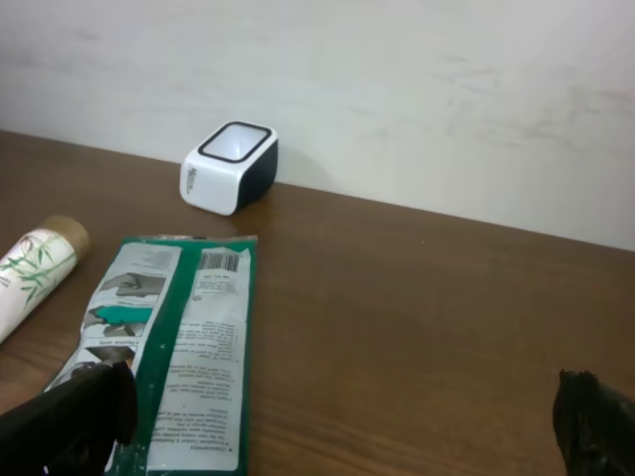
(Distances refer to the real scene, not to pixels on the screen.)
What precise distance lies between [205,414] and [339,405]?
93 mm

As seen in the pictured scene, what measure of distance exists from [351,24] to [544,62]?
0.771ft

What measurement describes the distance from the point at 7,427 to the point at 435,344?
34.4 centimetres

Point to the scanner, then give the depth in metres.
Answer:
(229, 167), 0.529 metres

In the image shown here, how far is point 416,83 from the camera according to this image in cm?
54.0

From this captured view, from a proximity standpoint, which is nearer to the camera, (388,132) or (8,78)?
(388,132)

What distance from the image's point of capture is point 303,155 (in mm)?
631

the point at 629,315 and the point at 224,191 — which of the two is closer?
the point at 629,315

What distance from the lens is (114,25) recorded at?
62.0 cm

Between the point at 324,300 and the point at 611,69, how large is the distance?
418 mm

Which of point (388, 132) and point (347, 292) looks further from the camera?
point (388, 132)

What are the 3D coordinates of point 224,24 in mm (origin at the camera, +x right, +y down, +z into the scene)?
(-124, -286, 575)

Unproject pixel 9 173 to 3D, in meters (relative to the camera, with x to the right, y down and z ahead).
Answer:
(-0.429, -0.090, 0.610)

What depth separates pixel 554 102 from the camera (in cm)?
50.4

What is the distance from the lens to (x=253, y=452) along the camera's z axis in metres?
0.270

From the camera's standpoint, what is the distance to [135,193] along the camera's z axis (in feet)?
1.919

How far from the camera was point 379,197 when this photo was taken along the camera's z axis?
2.060ft

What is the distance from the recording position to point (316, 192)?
64.1 cm
